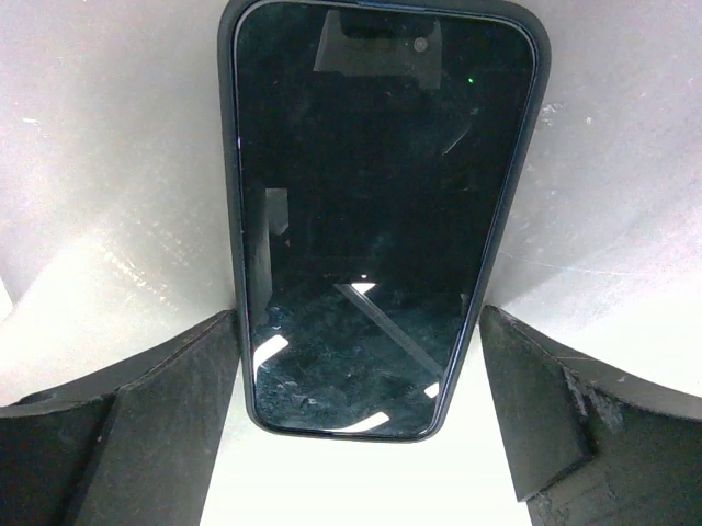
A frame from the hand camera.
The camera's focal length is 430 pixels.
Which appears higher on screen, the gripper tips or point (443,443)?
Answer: the gripper tips
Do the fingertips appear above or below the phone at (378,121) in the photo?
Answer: below
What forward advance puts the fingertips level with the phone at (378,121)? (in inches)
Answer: about 0.6 in
